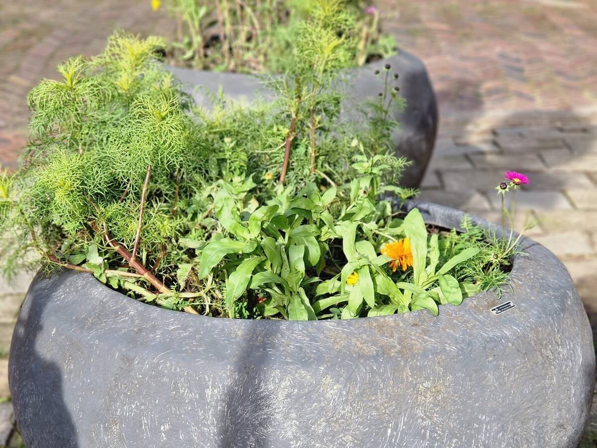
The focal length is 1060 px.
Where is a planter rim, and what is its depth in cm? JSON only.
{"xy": [349, 322], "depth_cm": 129.4}
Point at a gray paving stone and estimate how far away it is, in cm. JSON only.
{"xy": [532, 200], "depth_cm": 285.1}
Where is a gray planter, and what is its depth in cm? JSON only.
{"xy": [356, 92], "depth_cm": 213.9}
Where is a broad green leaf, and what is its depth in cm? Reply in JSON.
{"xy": [417, 244], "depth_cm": 146.7}
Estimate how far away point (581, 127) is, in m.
3.564
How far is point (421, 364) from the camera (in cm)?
125.9
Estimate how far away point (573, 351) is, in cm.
136.2
